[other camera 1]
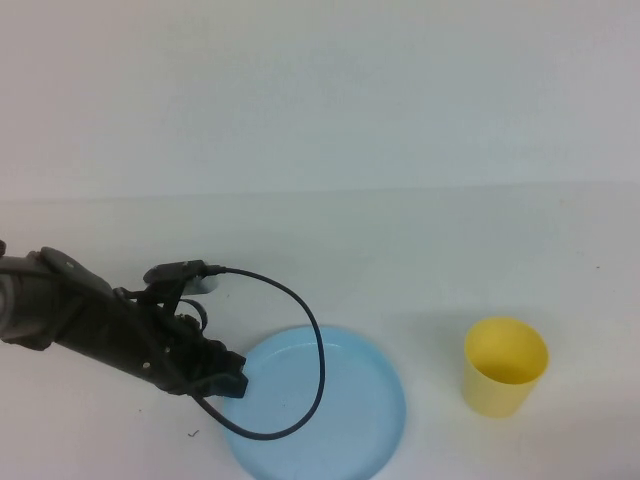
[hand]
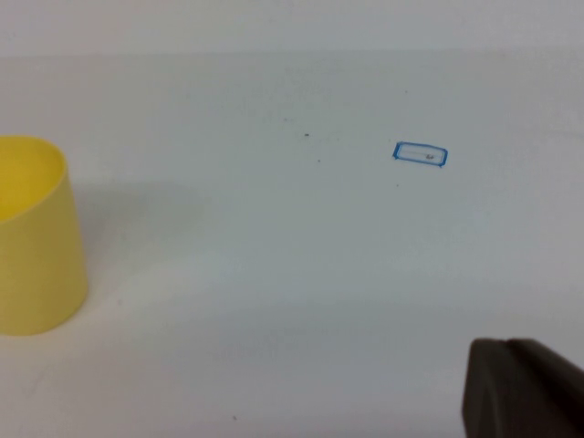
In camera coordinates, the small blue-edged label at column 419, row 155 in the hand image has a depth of 39.1cm.
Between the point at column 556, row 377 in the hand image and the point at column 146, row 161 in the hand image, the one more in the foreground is the point at column 556, row 377 in the hand image.
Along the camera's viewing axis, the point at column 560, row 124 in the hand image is 41.7cm out.
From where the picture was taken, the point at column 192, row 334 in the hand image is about 28.1cm away.
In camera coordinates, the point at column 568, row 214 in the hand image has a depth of 34.3cm.
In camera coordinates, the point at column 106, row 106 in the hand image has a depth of 45.7cm.
